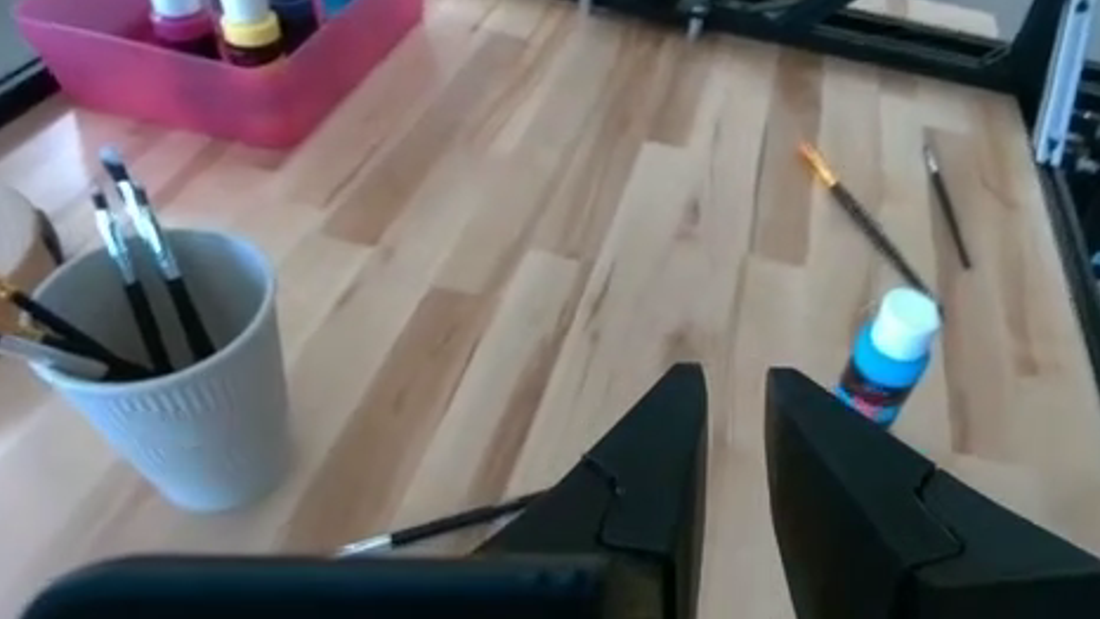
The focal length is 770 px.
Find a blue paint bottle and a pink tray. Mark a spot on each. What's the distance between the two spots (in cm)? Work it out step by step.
Blue paint bottle: at (895, 341), depth ≈ 34.6 cm
Pink tray: at (161, 76), depth ≈ 48.9 cm
Offset across the image ≈ 45.7 cm
Depth offset = 48.9 − 34.6 = 14.3 cm
Straight-line distance = √(offset across the image² + depth offset²) = √(45.7² + 14.3²) = 47.9 cm
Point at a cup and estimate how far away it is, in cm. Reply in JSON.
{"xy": [192, 424], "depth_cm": 28.1}
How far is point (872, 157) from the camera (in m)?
0.614
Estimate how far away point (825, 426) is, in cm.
8.3
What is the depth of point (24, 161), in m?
0.482
